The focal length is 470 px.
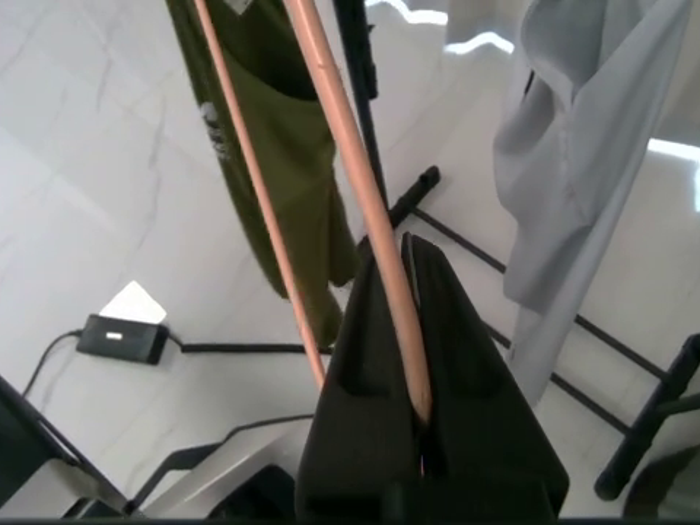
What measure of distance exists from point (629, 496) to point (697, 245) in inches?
23.46

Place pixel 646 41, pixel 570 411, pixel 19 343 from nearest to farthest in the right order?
1. pixel 646 41
2. pixel 570 411
3. pixel 19 343

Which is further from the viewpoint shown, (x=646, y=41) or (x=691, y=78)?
(x=691, y=78)

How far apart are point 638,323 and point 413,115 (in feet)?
2.61

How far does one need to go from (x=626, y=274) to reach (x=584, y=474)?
459 millimetres

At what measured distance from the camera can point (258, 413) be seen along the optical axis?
107.7 centimetres

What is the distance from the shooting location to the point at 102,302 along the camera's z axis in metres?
1.25

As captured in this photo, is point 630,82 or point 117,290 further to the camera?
point 117,290

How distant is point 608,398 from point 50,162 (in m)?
1.68

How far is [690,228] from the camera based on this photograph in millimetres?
1099

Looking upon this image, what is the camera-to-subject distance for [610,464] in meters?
0.92

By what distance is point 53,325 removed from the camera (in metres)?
1.24

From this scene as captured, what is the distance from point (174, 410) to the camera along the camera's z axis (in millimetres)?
1104

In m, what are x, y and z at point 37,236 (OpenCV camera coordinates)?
(-0.899, -0.074, 1.360)

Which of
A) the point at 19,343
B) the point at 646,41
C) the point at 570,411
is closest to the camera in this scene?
the point at 646,41

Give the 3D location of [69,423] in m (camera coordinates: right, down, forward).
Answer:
(-0.667, 0.383, 1.123)

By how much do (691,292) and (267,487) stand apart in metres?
0.99

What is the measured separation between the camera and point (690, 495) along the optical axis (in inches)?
26.28

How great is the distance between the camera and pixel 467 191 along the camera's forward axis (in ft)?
4.04

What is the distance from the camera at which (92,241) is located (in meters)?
1.33

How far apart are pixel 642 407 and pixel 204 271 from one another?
107.3 cm

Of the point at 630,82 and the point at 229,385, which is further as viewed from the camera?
the point at 229,385

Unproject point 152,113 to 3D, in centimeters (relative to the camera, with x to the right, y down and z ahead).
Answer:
(-63.6, -48.2, 152.3)
